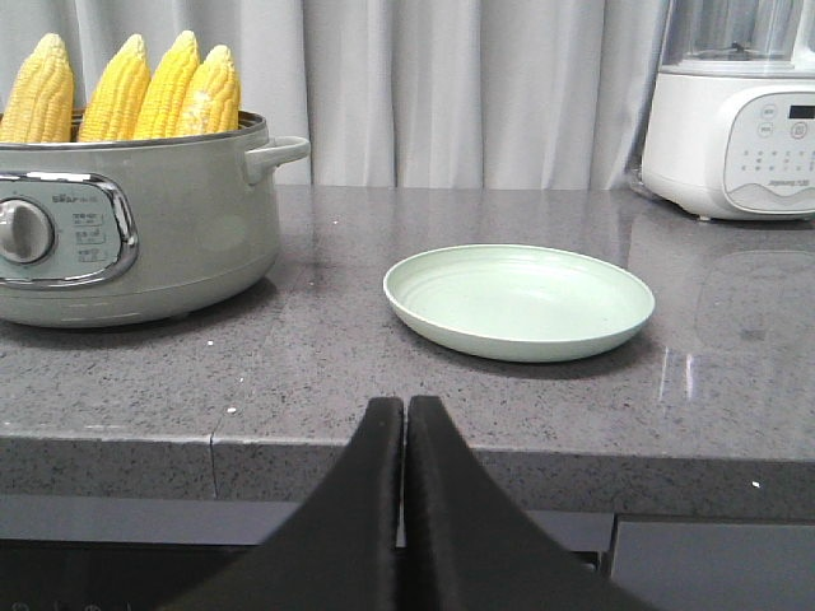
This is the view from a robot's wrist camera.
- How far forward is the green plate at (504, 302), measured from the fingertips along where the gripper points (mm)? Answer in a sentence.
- Counting only the direction the gripper points, the green plate at (504, 302) is ahead of the jaw tips by 361mm.
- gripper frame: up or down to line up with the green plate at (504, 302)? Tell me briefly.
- Move the gripper down.
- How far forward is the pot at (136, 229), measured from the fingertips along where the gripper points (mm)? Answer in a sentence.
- Counting only the direction the gripper points, the pot at (136, 229) is ahead of the jaw tips by 298mm.
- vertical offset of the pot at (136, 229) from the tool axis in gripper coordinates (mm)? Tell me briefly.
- It's 43mm down.
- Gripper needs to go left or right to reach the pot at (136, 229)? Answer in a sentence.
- In the photo, the pot at (136, 229) is found to the left of the gripper.
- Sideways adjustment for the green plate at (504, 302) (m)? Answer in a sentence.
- Taken left-right from the claw, the green plate at (504, 302) is located 0.082m right.
